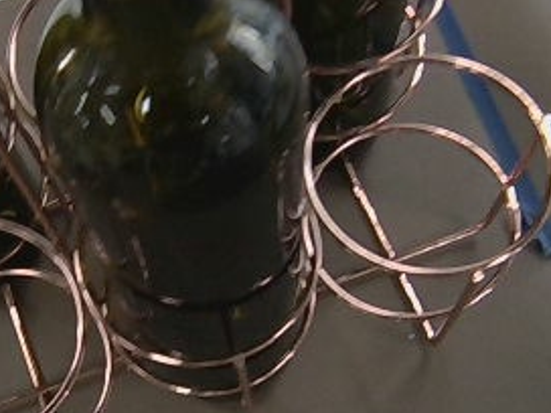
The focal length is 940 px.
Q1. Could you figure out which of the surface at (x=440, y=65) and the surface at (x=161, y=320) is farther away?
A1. surface at (x=440, y=65)

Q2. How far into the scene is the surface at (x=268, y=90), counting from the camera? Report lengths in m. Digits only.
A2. 0.242

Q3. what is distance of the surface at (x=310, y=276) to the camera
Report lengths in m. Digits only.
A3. 0.371

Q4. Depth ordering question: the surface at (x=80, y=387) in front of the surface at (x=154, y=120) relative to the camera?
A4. no

